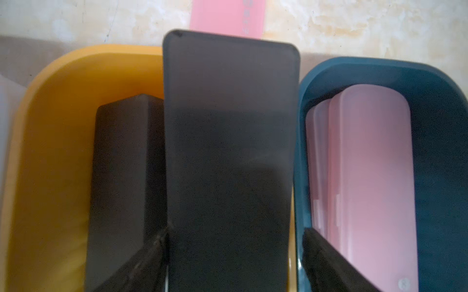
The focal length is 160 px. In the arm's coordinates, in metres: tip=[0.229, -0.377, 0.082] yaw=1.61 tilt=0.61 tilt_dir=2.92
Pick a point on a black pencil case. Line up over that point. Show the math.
Black pencil case: pixel (230, 151)
Where the gripper would land: (236, 237)
Gap right in the picture ≈ -0.006 m
Gap up in the picture ≈ 0.045 m
Picture right, in the arm's axes = (cos(yaw), sin(yaw)) = (cos(1.61), sin(1.61)) = (-0.039, 0.999)
Picture up, in the arm's axes = (-sin(yaw), cos(yaw)) = (-0.999, -0.039)
Move = gap right * picture right + gap up * picture up = -0.006 * (-0.039, 0.999) + 0.045 * (-0.999, -0.039) = (-0.045, -0.008) m
Target = tip + move = (0.229, -0.377) + (-0.045, -0.008) = (0.184, -0.385) m
Distance to move = sqrt((-0.045)^2 + (-0.008)^2) = 0.046 m
Lined up before the move (within 0.02 m)? 0.046 >= 0.02, so no
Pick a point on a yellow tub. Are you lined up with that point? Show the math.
Yellow tub: pixel (58, 126)
Where the gripper would land: (236, 237)
Gap right in the picture ≈ -0.114 m
Gap up in the picture ≈ 0.063 m
Picture right, in the arm's axes = (cos(yaw), sin(yaw)) = (cos(1.61), sin(1.61)) = (-0.039, 0.999)
Picture up, in the arm's axes = (-sin(yaw), cos(yaw)) = (-0.999, -0.039)
Move = gap right * picture right + gap up * picture up = -0.114 * (-0.039, 0.999) + 0.063 * (-0.999, -0.039) = (-0.058, -0.116) m
Target = tip + move = (0.229, -0.377) + (-0.058, -0.116) = (0.171, -0.493) m
Distance to move = sqrt((-0.058)^2 + (-0.116)^2) = 0.130 m
Lined up (within 0.02 m)? 0.130 >= 0.02, so no
